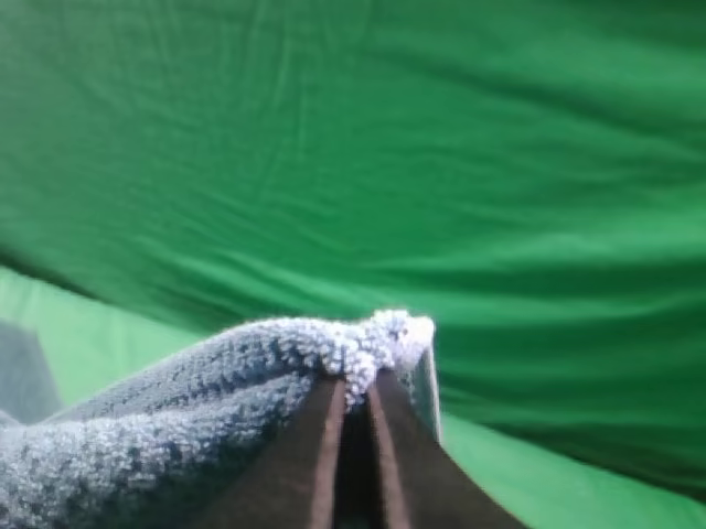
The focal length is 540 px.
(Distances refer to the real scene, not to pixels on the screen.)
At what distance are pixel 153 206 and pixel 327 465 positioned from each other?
453 millimetres

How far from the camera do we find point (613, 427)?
497mm

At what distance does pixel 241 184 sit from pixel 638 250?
294 millimetres

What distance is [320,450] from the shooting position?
0.084 m

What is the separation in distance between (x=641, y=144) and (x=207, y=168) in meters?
0.308

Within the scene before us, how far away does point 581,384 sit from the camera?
0.471 m

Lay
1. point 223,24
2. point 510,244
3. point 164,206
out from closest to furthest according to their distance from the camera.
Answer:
point 223,24, point 510,244, point 164,206

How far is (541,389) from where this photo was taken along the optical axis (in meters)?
0.492

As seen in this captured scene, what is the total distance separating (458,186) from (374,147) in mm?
64

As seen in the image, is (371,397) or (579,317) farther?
(579,317)

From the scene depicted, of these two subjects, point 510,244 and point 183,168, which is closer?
point 510,244

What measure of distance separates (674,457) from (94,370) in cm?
54.6

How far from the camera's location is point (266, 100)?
14.91 inches

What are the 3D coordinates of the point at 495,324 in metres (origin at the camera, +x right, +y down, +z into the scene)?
(0.120, 0.061, 0.454)

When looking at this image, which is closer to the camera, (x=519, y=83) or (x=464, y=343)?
(x=519, y=83)

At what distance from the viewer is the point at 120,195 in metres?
0.495

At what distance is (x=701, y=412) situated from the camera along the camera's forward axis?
17.71 inches

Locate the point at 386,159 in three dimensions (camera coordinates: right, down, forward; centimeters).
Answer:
(2.4, -6.5, 38.1)

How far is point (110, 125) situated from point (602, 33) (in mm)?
358

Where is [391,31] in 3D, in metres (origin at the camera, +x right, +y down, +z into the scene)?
(0.023, -0.128, 0.318)

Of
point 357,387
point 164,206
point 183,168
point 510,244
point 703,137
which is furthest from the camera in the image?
point 164,206

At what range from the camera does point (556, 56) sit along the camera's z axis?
0.978 ft

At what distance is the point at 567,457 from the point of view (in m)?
0.501
